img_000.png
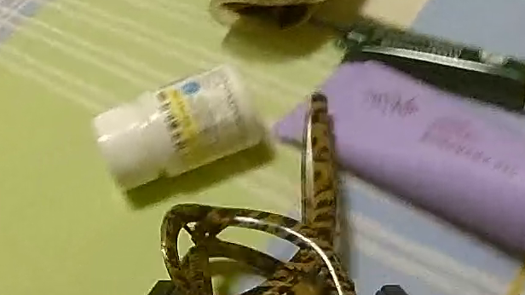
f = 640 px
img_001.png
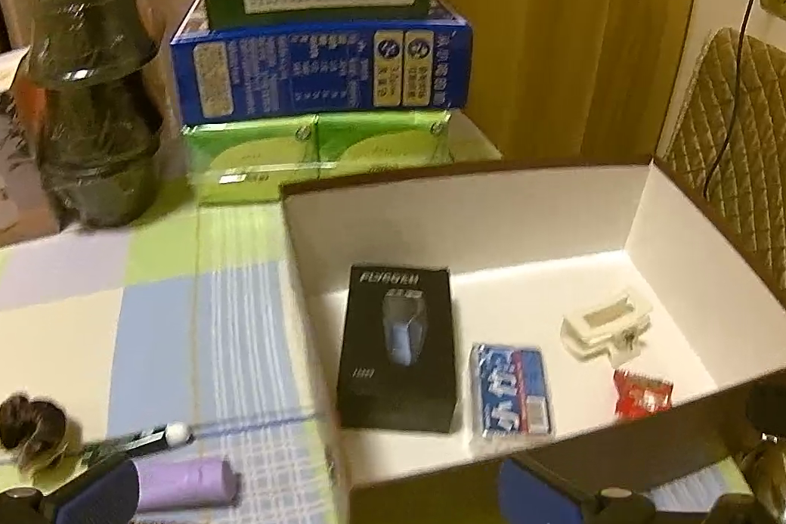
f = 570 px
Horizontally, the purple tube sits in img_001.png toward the left.
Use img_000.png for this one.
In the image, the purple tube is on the right.
